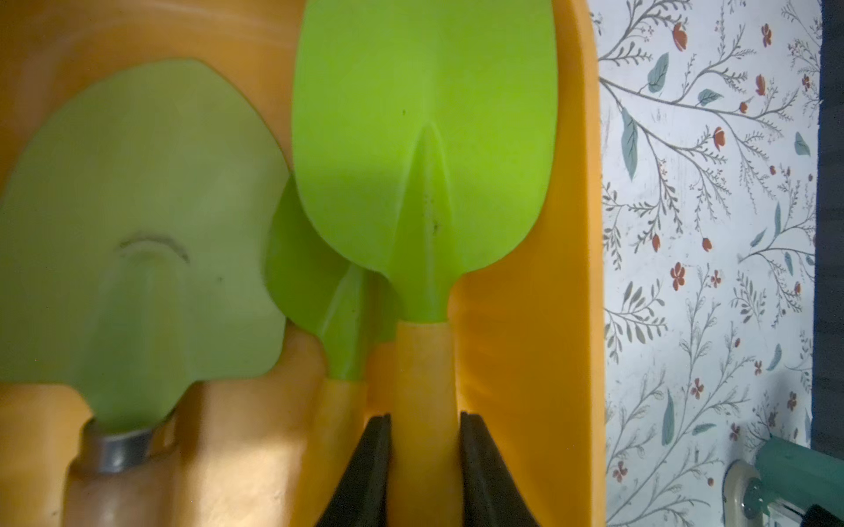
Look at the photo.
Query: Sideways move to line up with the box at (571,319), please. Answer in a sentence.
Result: Seen from the wrist camera, the box at (571,319) is offset from the fingertips by 4 cm right.
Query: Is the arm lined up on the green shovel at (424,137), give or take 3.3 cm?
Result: no
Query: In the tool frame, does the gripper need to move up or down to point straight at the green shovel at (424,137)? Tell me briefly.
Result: The gripper should go up.
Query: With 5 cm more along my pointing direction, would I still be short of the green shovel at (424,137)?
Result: no
